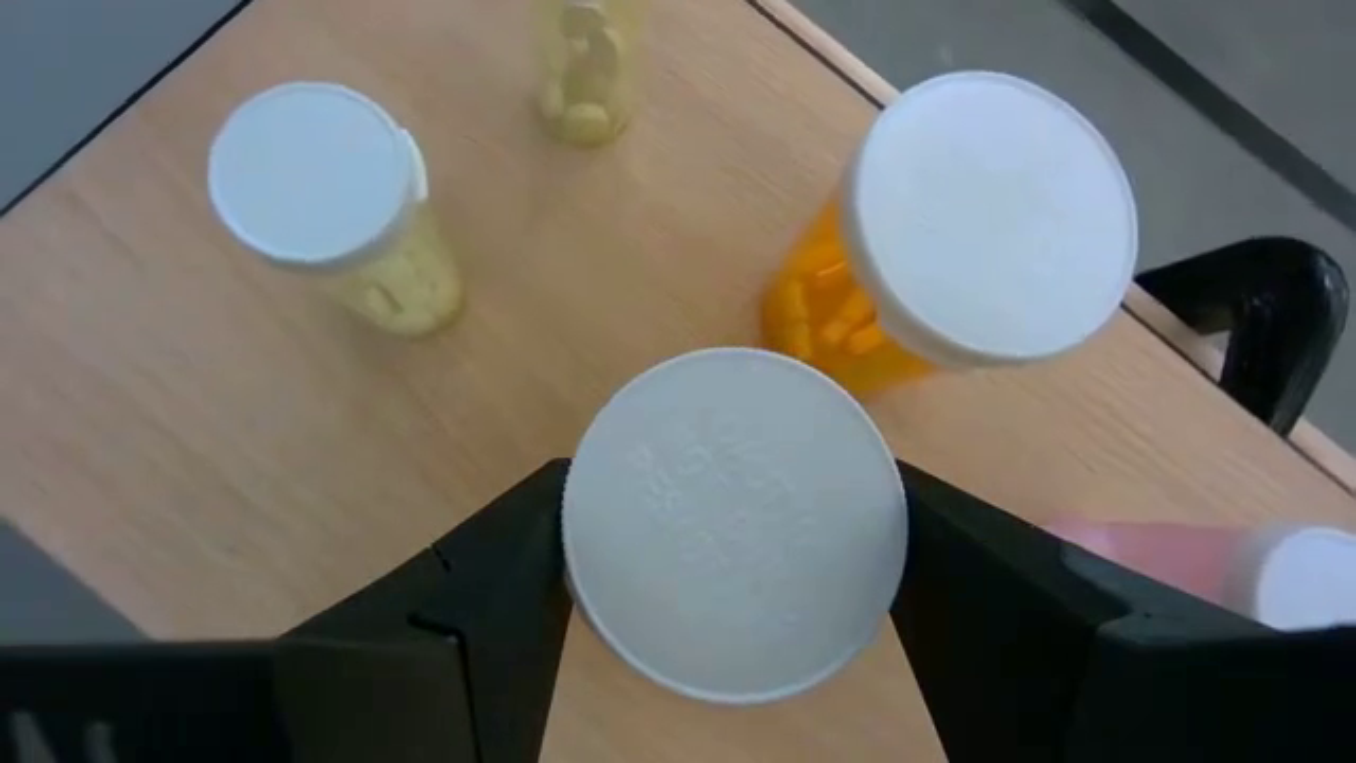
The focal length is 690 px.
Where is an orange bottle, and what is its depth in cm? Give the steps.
Location: (965, 242)
Opposite edges: (846, 178), (1087, 336)
Size in pixels = √((1087 - 846)² + (336 - 178)²) = 288 px
True size ≈ 4.1 cm
Depth = focal length · true size / size in pixels = 690 · 4.1 / 288 = 9.8 cm
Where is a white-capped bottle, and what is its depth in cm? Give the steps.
Location: (734, 522)
Opposite edges: (735, 348), (735, 702)
Size in pixels = 702 - 348 = 354 px
True size ≈ 4.3 cm
Depth = focal length · true size / size in pixels = 690 · 4.3 / 354 = 8.4 cm
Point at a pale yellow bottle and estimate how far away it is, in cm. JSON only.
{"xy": [340, 202], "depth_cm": 9.3}
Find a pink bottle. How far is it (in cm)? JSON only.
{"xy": [1242, 573], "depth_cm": 10.3}
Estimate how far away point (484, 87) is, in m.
0.161
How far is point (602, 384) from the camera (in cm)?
15.4
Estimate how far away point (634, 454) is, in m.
0.084
